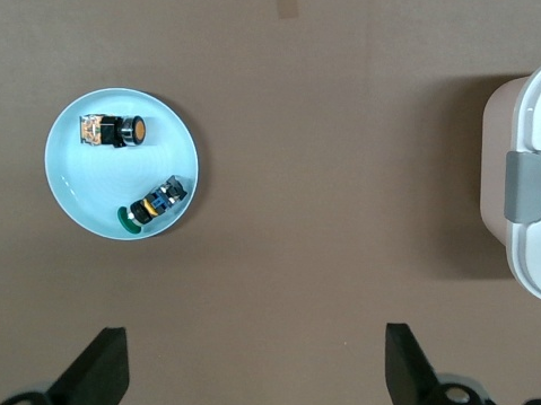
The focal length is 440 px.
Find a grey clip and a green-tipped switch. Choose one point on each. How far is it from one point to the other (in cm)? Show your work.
Grey clip: pixel (532, 187), depth ≈ 37.8 cm
Green-tipped switch: pixel (155, 208), depth ≈ 51.0 cm
Difference across the image ≈ 36.8 cm
Depth difference = 51.0 - 37.8 = 13.2 cm
Total distance = √(difference across the image² + depth difference²) = √(36.8² + 13.2²) = 39.1 cm
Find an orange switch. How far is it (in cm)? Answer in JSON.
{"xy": [115, 133], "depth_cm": 50.4}
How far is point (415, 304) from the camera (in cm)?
56.6
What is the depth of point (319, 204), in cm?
54.5
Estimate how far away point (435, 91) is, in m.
0.520
